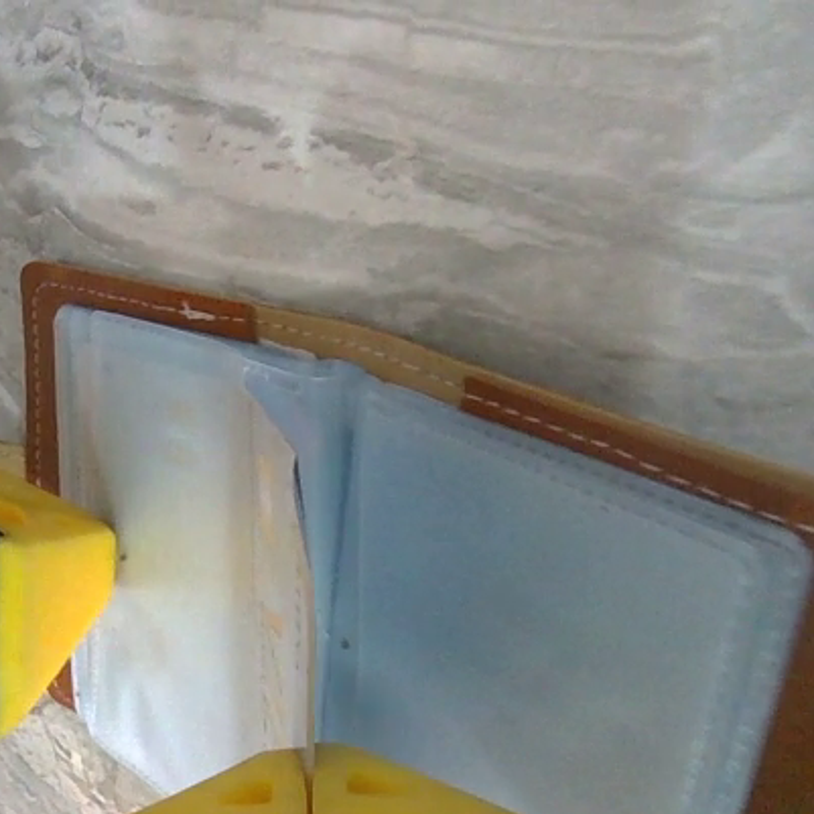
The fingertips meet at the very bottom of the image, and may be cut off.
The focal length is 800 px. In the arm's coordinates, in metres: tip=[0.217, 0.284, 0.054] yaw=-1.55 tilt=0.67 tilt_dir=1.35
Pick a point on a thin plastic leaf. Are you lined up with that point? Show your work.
Thin plastic leaf: at (297, 549)
Going straight down, the gripper lands at: (429, 685)
Offset right in the picture: about -0.023 m
Offset up in the picture: about 0.016 m
Picture right, in the arm's axes = (cos(yaw), sin(yaw)) = (cos(-1.55), sin(-1.55)) = (0.021, -1.000)
Picture up, in the arm's axes = (-sin(yaw), cos(yaw)) = (1.000, 0.021)
Move = offset right * picture right + offset up * picture up = -0.023 * (0.021, -1.000) + 0.016 * (1.000, 0.021) = (0.016, 0.023) m
New position = tip + move = (0.217, 0.284) + (0.016, 0.023) = (0.233, 0.307) m
Length of the move = sqrt(0.016^2 + 0.023^2) = 0.028 m
Lined up (within 0.02 m)? 0.028 >= 0.02, so no
